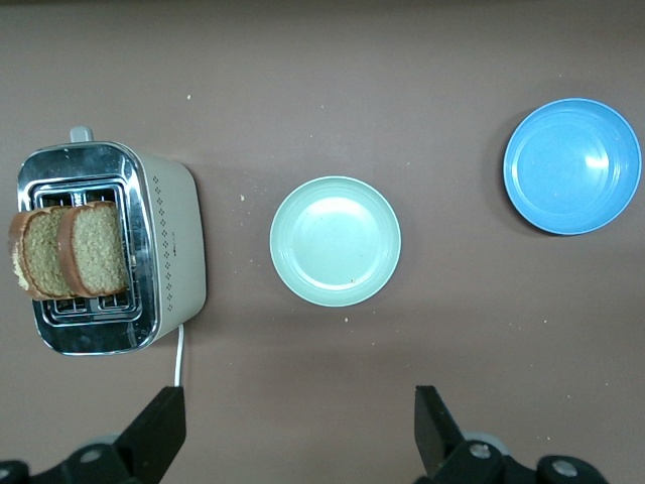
Operator: Which way should the camera pan to push the toaster out of the frame as quickly as possible: right or left?
Robot: Right.
Operator: Does dragging the toaster rightward take it away from the middle of the image?
Robot: No.
